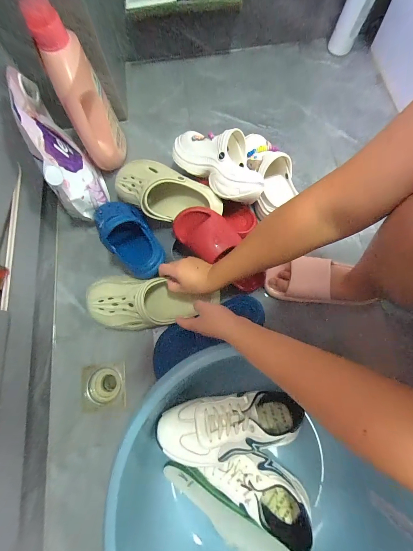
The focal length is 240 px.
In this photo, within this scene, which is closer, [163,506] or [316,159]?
[163,506]

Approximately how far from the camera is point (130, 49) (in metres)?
0.832

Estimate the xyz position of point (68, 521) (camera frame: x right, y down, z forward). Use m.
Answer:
(-0.272, 0.486, 0.481)

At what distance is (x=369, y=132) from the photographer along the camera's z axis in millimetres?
711

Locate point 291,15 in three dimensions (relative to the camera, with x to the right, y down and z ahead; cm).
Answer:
(25.7, -78.7, 72.2)

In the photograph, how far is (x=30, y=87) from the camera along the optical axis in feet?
1.700

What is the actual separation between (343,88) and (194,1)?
1.712ft

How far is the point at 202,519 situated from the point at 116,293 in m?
0.473

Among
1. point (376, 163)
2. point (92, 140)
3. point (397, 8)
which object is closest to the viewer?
point (376, 163)

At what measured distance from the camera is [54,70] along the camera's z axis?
0.465 metres

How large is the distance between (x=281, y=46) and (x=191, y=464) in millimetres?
1216

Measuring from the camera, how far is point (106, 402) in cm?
55.2

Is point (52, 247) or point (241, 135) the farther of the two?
point (52, 247)

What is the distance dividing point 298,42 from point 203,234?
81.5 cm

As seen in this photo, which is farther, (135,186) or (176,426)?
(135,186)

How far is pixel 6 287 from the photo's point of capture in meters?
0.449

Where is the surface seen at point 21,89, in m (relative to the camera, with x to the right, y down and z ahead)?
(-0.376, -0.378, 0.482)

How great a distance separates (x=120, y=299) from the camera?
20.26 inches

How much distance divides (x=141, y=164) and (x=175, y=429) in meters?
0.578

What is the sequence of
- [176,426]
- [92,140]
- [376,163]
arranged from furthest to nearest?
1. [92,140]
2. [176,426]
3. [376,163]

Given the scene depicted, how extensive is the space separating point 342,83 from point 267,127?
336 mm

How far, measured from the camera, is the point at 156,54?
0.858 meters

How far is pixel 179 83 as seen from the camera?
0.823m
